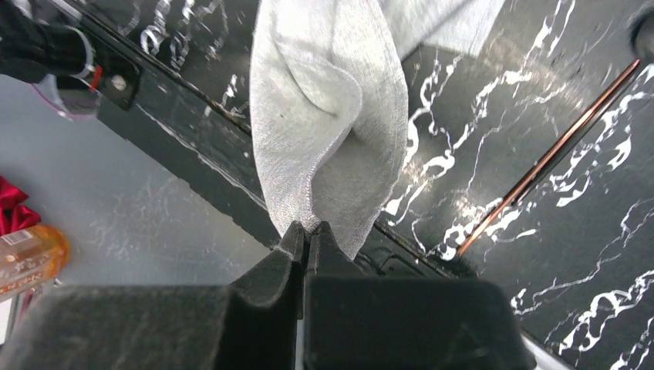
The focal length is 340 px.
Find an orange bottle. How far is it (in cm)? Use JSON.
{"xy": [35, 248], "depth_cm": 55.7}
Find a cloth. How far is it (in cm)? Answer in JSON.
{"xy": [19, 217], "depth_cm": 59.5}
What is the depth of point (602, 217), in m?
0.32
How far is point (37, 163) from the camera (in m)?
0.58
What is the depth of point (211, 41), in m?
0.40
